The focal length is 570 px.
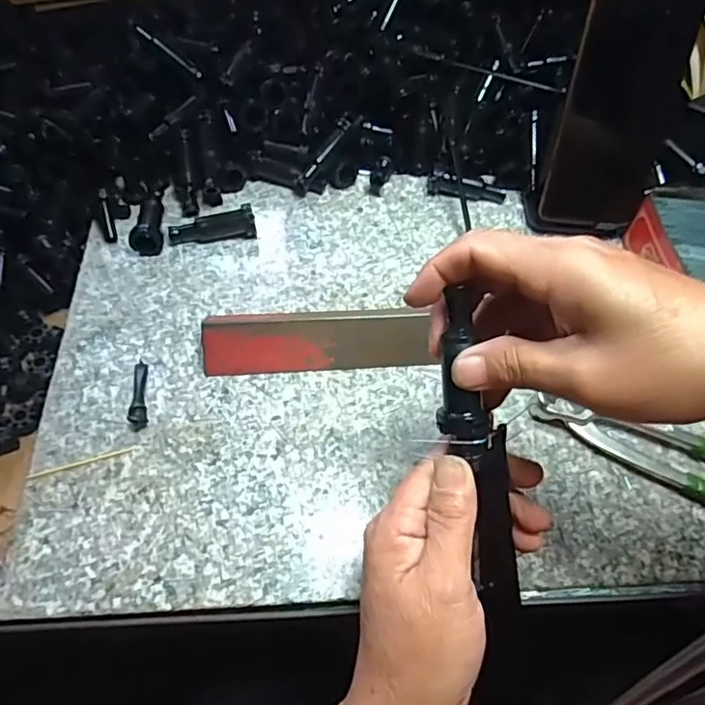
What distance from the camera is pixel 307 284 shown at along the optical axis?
43.8 centimetres

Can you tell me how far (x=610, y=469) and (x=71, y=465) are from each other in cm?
33.6

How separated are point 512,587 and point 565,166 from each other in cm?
48.5

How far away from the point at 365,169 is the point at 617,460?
317 millimetres

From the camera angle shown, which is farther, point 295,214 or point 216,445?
point 295,214

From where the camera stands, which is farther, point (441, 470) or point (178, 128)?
point (178, 128)

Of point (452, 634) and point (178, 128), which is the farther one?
point (178, 128)

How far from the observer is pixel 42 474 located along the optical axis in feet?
1.117

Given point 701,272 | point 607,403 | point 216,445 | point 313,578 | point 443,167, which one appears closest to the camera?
point 607,403

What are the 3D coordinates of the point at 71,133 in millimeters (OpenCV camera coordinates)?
(-217, -169, 443)

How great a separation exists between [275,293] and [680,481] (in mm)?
300

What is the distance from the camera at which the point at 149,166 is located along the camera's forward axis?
48.3cm

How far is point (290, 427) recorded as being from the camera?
1.210ft

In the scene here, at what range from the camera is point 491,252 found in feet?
0.739

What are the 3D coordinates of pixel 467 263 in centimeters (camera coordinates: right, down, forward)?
(4.7, -3.7, 23.4)

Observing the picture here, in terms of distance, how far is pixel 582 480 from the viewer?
36.4 centimetres

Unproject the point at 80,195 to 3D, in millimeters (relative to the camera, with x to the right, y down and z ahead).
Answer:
(-211, -122, 445)

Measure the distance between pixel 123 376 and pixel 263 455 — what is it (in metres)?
0.111

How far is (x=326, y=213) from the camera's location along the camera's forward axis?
484 millimetres

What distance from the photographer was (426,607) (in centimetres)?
22.5

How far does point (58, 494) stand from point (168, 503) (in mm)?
64

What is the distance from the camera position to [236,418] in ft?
1.214

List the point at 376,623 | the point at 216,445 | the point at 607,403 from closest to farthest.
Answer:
the point at 607,403 < the point at 376,623 < the point at 216,445
